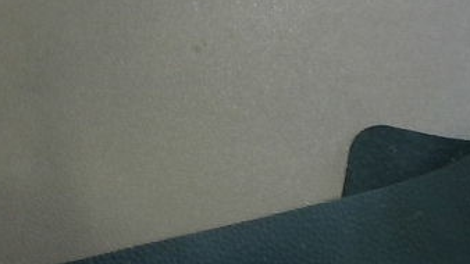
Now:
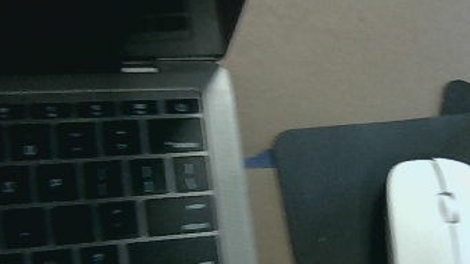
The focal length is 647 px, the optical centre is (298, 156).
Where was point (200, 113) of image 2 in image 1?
out of view
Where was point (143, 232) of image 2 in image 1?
out of view
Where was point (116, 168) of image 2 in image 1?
out of view
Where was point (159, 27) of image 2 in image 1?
out of view
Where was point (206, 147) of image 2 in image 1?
out of view
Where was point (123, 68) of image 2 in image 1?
out of view
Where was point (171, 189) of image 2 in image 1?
out of view
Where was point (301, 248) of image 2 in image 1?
out of view
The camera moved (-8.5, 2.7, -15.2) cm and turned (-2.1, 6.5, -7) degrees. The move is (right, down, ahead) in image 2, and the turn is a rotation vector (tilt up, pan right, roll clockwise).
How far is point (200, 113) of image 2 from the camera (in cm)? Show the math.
In image 1: out of view, so can't triangulate
Depth: about 30.3 cm
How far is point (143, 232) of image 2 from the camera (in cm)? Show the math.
In image 1: out of view, so can't triangulate
Depth: about 28.2 cm
